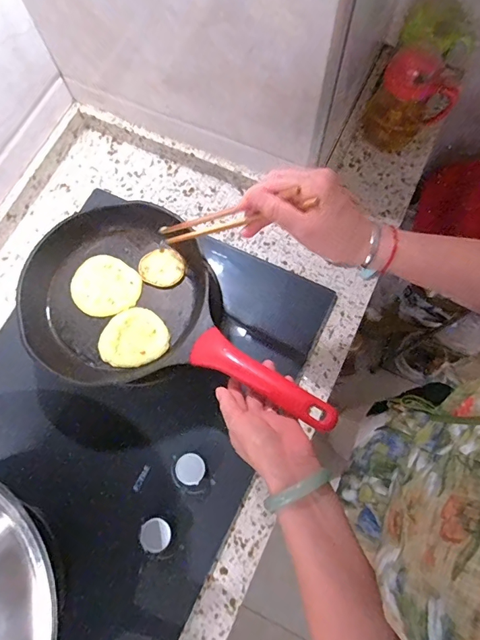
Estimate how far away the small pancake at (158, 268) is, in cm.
57.8
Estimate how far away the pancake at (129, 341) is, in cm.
54.8
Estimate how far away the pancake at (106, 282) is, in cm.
56.7
